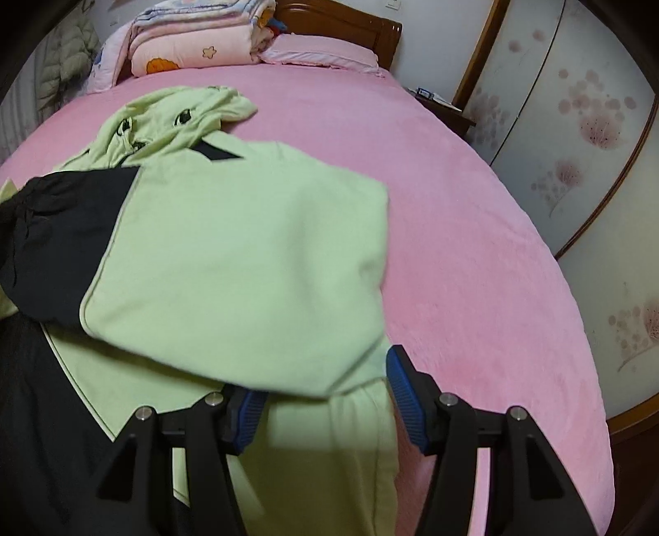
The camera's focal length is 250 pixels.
Operator: What's the distance to the point at <130, 379> from the camera position? No need to be exact.
Robot: Maybe 9 cm.
Operator: What's the distance to the nightstand seen at <449, 119> from the camera position? No need to be exact.
Robot: Maybe 110 cm.
Operator: What's the distance to the point at <330, 376> from the camera position? No need to be exact.
Robot: Maybe 10 cm.
Operator: What's the distance to the point at <425, 269> from the camera position? No need to be exact.
Robot: Maybe 18 cm.
Operator: What's the distance to the point at <220, 462> from the camera position? No need to be exact.
Robot: Maybe 5 cm.
Operator: What's the distance to the point at <411, 475> from the camera position? No need to be exact.
Robot: Maybe 9 cm.
Operator: What depth does the camera see the point at <299, 90> at? No need to be exact.
Robot: It's roughly 47 cm from the lens.
